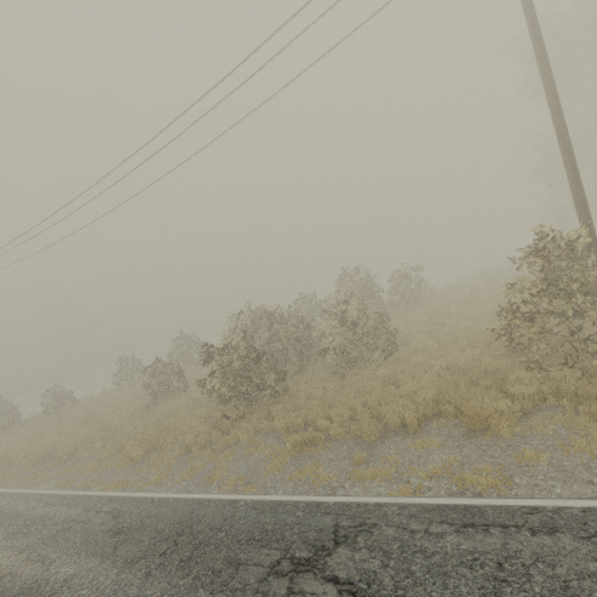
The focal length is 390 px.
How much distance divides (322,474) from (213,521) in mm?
2541

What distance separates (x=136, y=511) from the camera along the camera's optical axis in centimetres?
937

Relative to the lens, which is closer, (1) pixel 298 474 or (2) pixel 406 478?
(2) pixel 406 478

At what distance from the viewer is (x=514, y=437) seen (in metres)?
7.89

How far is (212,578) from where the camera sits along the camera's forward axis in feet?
20.4

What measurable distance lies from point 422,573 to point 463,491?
2034mm

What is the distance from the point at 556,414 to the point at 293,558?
612cm

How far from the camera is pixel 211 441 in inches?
501

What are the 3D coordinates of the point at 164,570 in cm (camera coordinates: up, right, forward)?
(-487, -240, 677)

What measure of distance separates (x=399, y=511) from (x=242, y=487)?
4027 millimetres

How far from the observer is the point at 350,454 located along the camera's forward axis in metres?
9.24

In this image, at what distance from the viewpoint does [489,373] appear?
35.5 feet

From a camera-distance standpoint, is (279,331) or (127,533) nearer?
(127,533)

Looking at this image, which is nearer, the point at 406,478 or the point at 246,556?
the point at 246,556

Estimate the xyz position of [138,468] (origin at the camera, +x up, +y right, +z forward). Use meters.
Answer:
(-5.69, -5.33, 12.70)

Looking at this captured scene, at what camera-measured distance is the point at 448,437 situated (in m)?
8.64

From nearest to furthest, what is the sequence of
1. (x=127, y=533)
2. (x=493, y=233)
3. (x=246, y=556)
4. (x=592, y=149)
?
(x=246, y=556) → (x=127, y=533) → (x=592, y=149) → (x=493, y=233)

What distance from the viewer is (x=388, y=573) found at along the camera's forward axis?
5308mm

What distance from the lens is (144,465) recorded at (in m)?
12.7

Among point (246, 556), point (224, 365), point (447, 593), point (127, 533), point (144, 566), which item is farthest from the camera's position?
point (224, 365)

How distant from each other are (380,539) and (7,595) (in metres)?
7.54

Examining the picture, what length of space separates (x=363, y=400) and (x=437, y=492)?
5.29 meters
